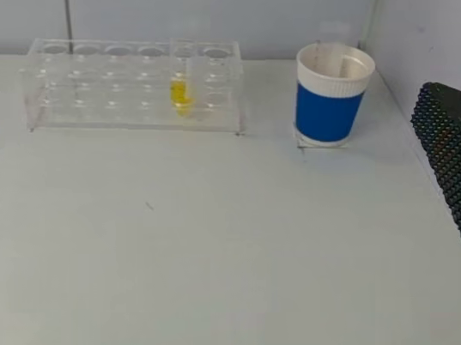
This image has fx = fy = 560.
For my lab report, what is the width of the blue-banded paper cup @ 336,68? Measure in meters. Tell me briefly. From the image, the width of the blue-banded paper cup @ 336,68 is estimated at 0.06 m.
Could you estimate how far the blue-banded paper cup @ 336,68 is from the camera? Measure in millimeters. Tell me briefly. The blue-banded paper cup @ 336,68 sits 585 mm from the camera.
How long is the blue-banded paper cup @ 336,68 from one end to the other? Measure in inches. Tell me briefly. End to end, the blue-banded paper cup @ 336,68 spans about 4 in.
